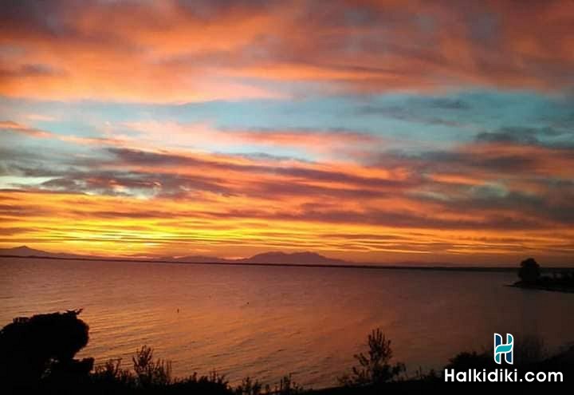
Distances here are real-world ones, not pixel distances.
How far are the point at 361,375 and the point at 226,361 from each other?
80.6 ft

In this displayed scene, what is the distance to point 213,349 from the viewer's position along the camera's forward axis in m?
54.7

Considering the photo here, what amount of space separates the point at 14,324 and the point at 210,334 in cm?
4192

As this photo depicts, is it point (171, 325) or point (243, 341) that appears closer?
point (243, 341)

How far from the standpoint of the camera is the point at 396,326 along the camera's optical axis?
7512 cm

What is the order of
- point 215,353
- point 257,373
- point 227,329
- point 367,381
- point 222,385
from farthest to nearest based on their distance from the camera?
point 227,329 > point 215,353 > point 257,373 > point 367,381 > point 222,385

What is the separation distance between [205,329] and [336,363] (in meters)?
29.0

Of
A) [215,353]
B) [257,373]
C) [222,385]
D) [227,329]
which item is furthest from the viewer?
[227,329]

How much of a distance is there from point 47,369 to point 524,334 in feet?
185

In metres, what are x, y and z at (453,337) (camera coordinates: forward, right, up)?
(62.91, 19.68, -16.61)

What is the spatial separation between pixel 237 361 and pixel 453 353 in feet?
68.8

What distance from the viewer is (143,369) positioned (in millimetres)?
27016

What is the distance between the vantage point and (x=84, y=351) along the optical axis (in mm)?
51781

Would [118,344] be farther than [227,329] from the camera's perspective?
No

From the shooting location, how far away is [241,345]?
57.5 m

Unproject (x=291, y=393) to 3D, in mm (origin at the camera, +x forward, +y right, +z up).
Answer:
(25172, 208, -9289)

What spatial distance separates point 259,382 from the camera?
40.1 m

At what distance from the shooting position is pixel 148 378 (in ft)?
77.7

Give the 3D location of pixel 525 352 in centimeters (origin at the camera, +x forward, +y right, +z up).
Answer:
(3816, 1714, -1110)

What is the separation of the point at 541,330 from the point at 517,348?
30.8 meters

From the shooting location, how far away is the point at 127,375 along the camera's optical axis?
87.2 feet

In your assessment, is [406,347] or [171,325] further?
[171,325]

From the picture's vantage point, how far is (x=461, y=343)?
58375 millimetres
